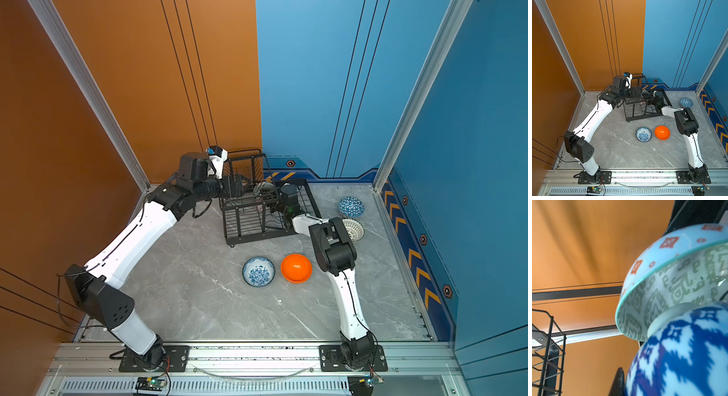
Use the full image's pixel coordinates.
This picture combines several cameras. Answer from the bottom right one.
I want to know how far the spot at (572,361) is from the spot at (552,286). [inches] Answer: 18.2
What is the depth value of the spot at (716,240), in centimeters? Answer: 5.9
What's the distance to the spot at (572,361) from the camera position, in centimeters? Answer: 65.3
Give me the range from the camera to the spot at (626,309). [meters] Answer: 0.112
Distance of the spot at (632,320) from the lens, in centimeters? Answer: 12.7
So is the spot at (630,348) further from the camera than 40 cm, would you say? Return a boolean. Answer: True
